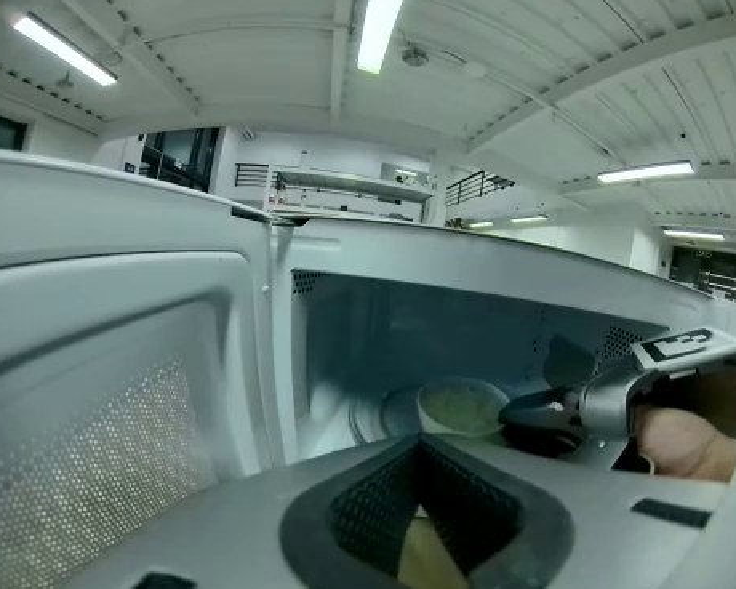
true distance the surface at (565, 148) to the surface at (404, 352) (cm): 379.2
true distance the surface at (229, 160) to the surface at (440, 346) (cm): 618.9
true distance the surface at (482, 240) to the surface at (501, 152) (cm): 402.8
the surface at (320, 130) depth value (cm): 308.5
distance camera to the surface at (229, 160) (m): 4.779
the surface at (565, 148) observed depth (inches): 91.4
